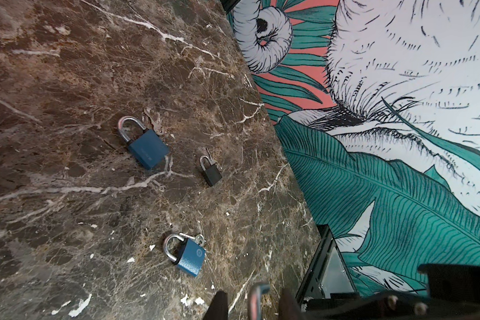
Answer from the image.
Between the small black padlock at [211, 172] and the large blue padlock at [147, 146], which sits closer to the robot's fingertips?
the large blue padlock
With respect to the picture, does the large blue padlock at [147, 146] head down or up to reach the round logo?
down
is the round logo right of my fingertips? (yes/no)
no
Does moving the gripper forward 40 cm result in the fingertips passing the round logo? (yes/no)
yes
